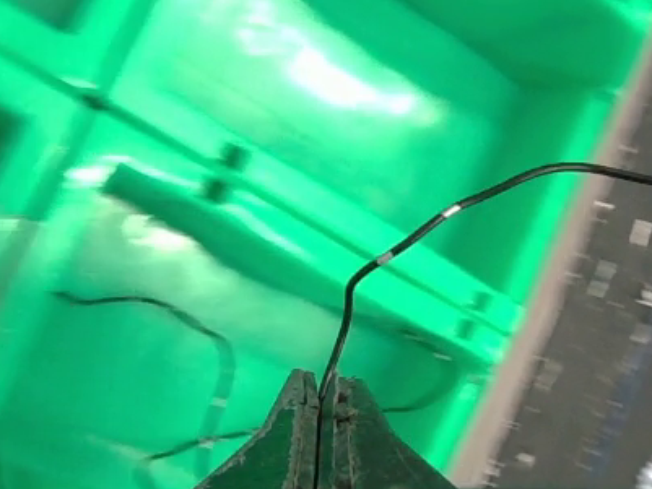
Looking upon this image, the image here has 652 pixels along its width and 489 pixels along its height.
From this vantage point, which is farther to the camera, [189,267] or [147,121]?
[189,267]

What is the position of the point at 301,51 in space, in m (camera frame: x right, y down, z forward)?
(-0.009, -0.072, 0.270)

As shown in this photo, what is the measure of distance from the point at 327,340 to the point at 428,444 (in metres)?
0.057

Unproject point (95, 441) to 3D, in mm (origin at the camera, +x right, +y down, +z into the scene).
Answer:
(-82, 70, 247)

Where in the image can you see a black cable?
(563, 168)

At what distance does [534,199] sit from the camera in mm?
277

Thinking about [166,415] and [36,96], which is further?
[166,415]

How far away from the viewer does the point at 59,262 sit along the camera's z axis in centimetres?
16.7

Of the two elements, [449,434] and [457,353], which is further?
[449,434]

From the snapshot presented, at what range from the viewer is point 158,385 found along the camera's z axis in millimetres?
255

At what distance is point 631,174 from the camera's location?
337mm

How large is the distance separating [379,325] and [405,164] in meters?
0.067

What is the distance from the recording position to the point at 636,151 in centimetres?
34.5

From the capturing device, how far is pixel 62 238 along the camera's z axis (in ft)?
0.547

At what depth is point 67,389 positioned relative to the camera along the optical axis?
0.795 feet

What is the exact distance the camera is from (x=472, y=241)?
11.49 inches

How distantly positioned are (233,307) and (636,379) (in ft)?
0.722

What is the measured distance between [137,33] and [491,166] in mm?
178
